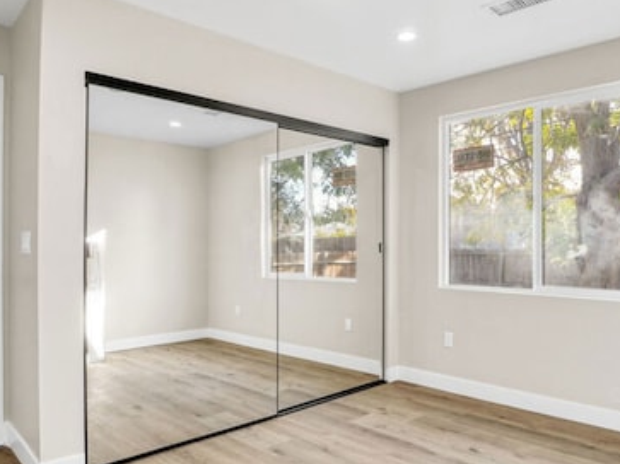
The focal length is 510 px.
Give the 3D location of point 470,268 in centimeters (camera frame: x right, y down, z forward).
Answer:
(136, 31, 423)

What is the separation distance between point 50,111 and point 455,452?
9.85ft

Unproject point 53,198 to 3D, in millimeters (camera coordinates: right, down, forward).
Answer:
(-1352, -173, 2765)

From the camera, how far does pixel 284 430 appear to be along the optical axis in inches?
136

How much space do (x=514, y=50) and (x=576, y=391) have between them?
2.49 m

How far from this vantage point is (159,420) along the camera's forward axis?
332 centimetres

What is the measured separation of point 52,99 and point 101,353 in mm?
1430

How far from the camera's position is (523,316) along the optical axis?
3819mm

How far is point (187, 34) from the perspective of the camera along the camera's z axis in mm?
3287

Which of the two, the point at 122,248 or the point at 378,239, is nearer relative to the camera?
the point at 122,248

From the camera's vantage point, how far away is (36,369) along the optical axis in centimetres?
271

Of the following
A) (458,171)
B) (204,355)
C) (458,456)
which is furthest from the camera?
(458,171)

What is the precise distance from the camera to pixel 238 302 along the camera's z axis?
367 cm

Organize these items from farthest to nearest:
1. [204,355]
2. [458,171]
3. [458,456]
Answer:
[458,171], [204,355], [458,456]

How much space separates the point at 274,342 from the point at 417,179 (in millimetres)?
1959

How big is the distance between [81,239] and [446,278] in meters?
2.92

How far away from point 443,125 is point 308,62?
1323 mm

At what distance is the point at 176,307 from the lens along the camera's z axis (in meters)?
3.45

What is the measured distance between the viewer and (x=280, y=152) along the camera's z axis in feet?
12.6

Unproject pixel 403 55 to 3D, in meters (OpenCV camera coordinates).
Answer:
(0.71, -1.32, 3.83)

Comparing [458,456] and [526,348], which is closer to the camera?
[458,456]

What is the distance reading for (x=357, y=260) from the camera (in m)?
4.41

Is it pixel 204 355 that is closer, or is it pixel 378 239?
pixel 204 355
